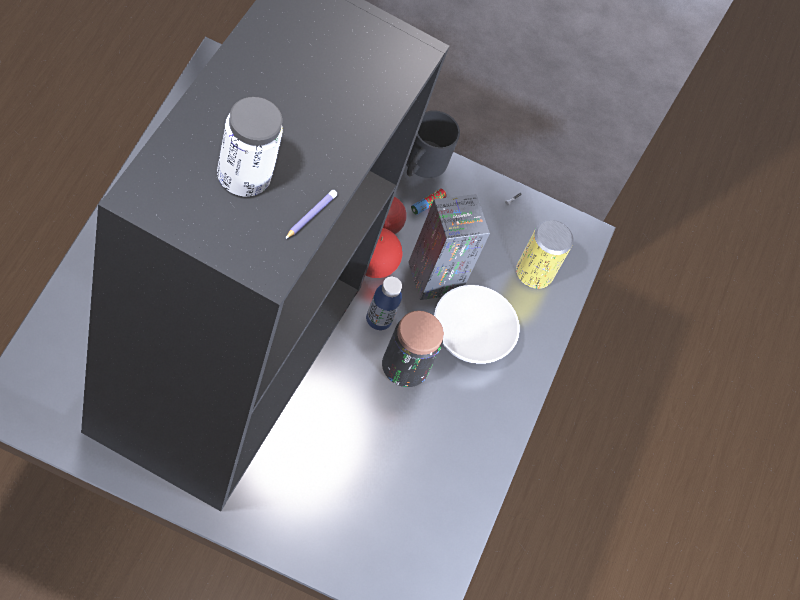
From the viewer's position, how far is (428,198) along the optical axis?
2.734 metres

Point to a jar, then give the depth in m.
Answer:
[250, 146], 1.826 m

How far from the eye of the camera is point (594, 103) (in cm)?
304.9

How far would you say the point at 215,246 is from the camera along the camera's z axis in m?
1.876

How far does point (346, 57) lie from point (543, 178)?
4.234 feet

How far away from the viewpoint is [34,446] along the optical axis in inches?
94.30

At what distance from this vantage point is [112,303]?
2047 mm

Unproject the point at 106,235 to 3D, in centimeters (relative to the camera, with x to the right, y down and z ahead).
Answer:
(-35.0, -7.7, 191.8)

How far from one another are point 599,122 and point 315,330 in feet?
2.719

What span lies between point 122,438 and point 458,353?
0.570 metres

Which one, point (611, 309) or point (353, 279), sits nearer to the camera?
point (353, 279)

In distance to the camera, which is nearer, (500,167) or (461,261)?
(461,261)

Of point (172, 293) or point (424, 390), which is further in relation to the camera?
point (424, 390)

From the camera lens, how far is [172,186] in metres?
1.903

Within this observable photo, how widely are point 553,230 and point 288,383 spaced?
50.3 cm

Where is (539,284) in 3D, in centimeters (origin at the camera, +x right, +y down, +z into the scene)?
(23.4, -2.6, 269.3)

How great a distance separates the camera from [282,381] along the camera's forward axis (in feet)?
8.247

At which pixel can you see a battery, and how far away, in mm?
[427,201], 2730 mm

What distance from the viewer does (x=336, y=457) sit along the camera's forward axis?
8.155 ft
